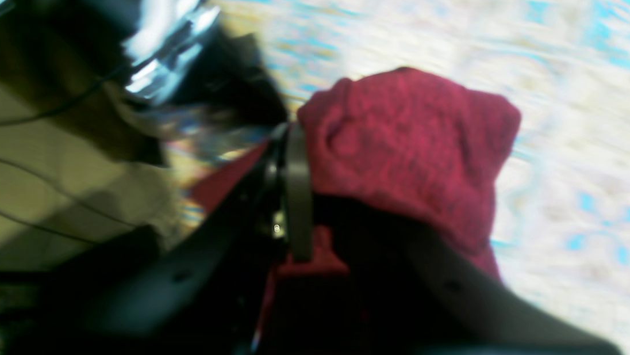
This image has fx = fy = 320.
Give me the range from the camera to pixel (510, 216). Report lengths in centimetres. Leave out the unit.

23.0

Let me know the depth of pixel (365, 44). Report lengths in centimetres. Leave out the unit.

28.8

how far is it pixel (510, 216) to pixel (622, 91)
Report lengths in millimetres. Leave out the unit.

138

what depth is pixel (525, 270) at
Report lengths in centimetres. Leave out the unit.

22.0

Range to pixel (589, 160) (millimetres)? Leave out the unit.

232

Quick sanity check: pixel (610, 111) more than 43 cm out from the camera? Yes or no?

No.

